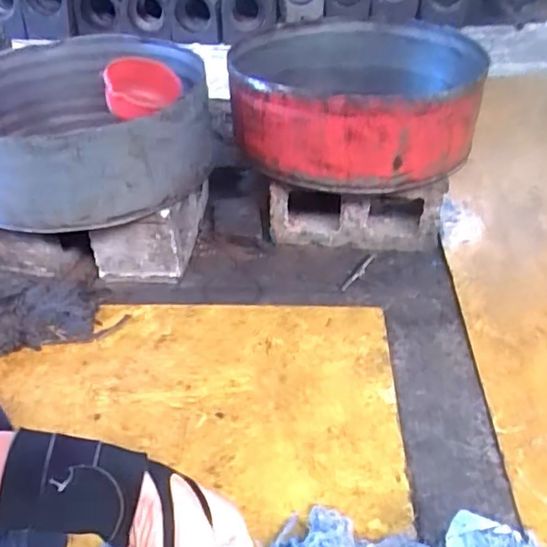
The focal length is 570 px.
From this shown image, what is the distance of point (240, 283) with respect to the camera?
120.6cm

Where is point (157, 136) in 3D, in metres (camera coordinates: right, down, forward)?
(-0.209, -0.247, 1.024)

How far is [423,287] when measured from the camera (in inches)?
46.37

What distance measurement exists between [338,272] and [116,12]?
205.5cm

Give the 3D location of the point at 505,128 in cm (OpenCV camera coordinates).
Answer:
(71.1, -44.4, 174.4)

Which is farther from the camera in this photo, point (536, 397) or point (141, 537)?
point (536, 397)

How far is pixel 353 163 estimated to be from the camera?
110.0 cm

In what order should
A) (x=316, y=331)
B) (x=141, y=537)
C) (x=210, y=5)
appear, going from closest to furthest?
(x=141, y=537) → (x=316, y=331) → (x=210, y=5)

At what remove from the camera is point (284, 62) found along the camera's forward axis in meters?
1.382

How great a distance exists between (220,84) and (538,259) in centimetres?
187.5

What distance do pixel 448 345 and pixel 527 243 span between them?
1.218 ft

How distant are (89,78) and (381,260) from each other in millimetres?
826

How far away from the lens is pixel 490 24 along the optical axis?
2388 millimetres

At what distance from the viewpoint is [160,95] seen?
1.394m

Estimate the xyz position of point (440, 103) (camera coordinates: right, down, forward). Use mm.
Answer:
(308, -313, 1049)

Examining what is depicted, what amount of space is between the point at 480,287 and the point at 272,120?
1.768ft

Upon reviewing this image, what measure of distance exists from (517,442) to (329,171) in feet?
1.963

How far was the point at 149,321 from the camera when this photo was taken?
3.704 ft

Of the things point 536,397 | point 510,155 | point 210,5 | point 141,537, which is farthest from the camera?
point 210,5

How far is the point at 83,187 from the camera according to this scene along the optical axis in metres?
1.033

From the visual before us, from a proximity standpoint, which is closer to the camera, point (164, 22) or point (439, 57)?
point (439, 57)

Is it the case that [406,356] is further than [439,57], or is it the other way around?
[439,57]

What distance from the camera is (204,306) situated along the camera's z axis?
3.754 ft
